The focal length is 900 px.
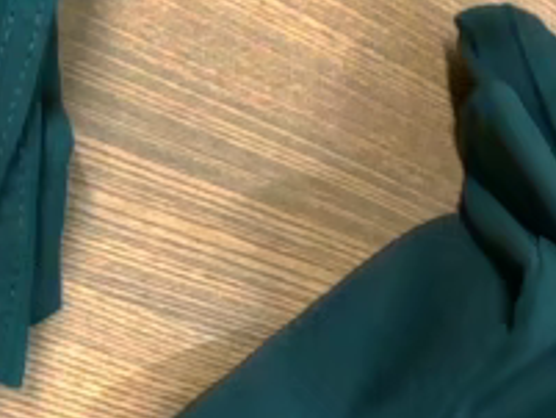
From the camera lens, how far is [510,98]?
0.287m

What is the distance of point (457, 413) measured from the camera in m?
0.269

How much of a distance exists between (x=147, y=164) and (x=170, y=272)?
0.105ft

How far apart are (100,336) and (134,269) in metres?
0.021

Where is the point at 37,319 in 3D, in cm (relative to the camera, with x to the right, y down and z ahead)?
(-6.3, 2.9, 23.4)

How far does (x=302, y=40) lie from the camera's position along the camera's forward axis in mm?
297

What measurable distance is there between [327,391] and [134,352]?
0.058 metres

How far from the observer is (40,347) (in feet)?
0.784

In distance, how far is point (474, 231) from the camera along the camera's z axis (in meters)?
0.295

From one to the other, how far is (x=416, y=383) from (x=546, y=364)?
0.043 metres

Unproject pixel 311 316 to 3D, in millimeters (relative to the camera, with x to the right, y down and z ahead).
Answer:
(10, 33, 275)

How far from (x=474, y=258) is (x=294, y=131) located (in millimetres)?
71

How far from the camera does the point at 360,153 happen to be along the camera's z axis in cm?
30.1

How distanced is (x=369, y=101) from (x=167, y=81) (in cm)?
7.3

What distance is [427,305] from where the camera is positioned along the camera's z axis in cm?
28.3

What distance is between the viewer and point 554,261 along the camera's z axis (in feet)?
0.923

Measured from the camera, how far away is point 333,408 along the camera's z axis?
0.264 m

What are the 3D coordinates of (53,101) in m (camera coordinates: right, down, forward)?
(-0.054, -0.026, 0.217)
